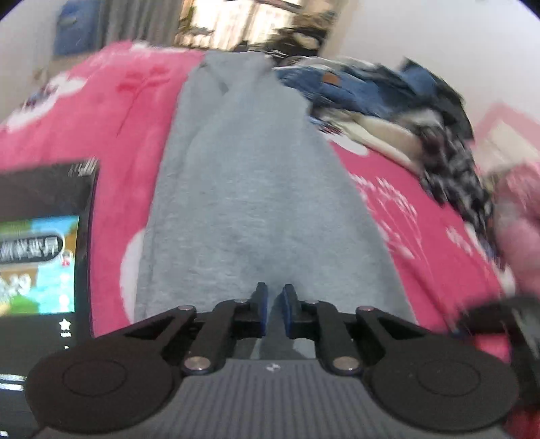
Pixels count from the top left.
Of point (453, 146) and the pink bed cover at (101, 118), which has the smaller depth? (Use "not visible" if it's out of view.)
Answer: Pretty sure it's the pink bed cover at (101, 118).
Point to a grey garment, then give the depth in centimetres. (Use "not visible" if it's out of view.)
Answer: (257, 189), 21 cm
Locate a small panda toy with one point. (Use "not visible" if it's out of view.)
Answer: not visible
